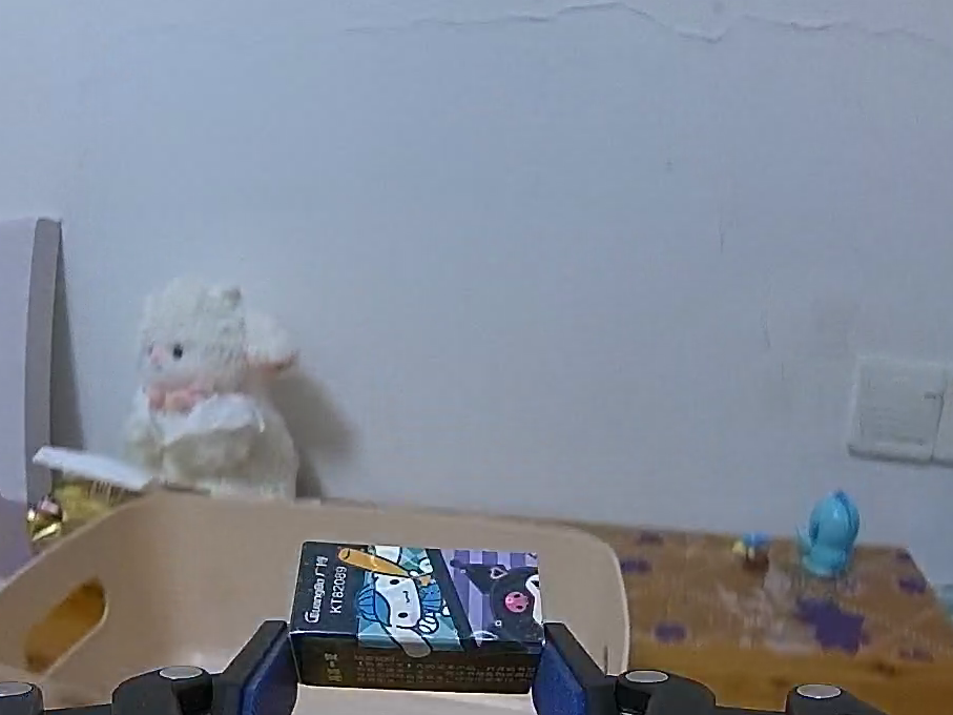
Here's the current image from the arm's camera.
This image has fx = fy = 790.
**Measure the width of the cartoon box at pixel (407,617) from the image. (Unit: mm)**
26 mm

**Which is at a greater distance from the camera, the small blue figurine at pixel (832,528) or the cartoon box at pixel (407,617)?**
the small blue figurine

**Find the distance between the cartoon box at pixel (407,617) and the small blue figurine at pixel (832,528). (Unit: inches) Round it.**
22 in

